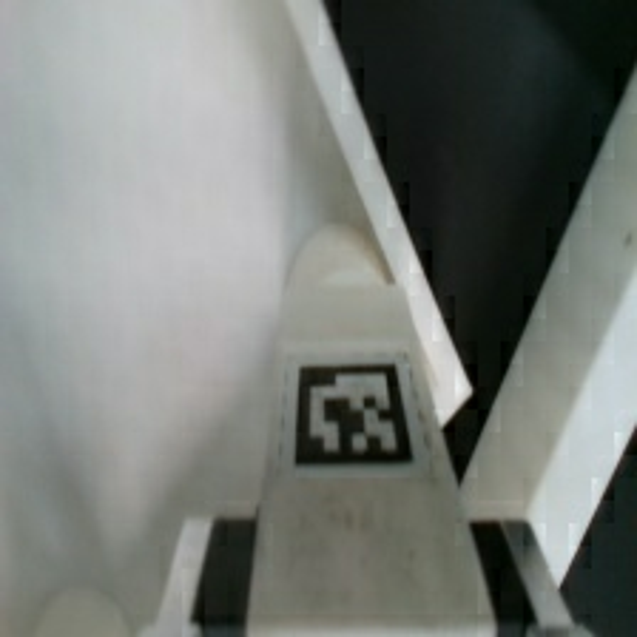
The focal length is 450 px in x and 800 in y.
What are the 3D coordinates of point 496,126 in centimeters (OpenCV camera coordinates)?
(5.4, -3.3, 14.1)

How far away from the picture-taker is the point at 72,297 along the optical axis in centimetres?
13.1

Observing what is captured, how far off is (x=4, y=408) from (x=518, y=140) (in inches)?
6.74

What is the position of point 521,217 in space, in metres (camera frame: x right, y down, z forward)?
(0.066, -0.018, 0.149)

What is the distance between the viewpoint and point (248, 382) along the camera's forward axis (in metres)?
0.14

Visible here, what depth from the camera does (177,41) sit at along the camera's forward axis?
136 millimetres

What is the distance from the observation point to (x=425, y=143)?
14.1 centimetres

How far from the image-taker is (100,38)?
0.438ft

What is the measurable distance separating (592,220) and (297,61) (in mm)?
99

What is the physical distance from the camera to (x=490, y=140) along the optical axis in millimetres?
142

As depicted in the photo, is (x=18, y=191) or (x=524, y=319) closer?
(x=18, y=191)

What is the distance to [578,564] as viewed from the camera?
0.19 m

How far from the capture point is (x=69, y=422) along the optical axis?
13.9 centimetres

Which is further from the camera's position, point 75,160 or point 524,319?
point 524,319

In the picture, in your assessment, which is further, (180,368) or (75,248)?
(180,368)

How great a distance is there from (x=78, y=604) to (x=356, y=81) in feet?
0.43

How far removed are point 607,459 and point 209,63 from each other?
0.14 m

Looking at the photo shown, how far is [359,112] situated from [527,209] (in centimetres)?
6.0

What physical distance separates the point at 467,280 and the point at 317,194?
58mm

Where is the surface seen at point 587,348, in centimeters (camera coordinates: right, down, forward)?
(7.9, 0.6, 13.6)

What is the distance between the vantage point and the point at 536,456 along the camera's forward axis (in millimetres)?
142
